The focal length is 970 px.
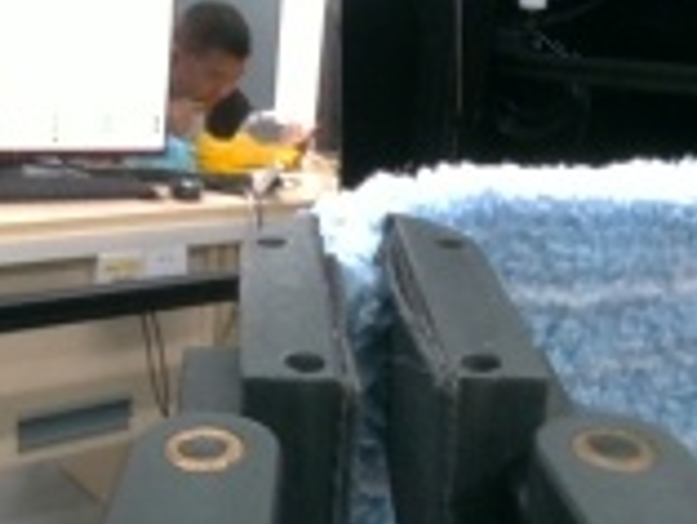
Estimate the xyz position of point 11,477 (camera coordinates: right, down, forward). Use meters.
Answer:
(-0.779, 0.497, 2.161)

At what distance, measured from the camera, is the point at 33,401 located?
5.081 ft

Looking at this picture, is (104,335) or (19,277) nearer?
(19,277)

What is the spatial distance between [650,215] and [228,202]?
1640 mm

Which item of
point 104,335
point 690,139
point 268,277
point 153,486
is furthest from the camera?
point 104,335

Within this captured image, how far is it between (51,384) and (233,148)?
2.352 feet

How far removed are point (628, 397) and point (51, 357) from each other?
1.492 meters

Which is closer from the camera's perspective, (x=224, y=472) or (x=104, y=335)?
(x=224, y=472)

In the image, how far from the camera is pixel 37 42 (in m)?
1.731

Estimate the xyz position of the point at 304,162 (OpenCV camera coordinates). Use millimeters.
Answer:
(-105, -226, 2179)

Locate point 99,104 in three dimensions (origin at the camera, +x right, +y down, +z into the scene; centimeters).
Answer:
(-48.8, -30.8, 184.3)

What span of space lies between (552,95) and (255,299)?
1.518 metres

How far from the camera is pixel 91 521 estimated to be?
2023 millimetres

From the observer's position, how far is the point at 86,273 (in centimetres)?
153.9

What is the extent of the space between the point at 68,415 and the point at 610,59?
1034 mm

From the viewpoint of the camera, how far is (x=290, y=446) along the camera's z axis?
8.1 centimetres

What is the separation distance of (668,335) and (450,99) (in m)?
1.382

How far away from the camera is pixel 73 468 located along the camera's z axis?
218.0cm

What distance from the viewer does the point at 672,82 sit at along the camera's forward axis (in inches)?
54.34

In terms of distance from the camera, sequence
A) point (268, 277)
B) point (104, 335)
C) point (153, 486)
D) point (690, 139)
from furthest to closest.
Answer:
point (104, 335) → point (690, 139) → point (268, 277) → point (153, 486)

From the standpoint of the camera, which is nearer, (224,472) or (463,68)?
(224,472)

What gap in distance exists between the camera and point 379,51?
147.4 centimetres

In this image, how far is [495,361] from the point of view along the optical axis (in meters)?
0.082
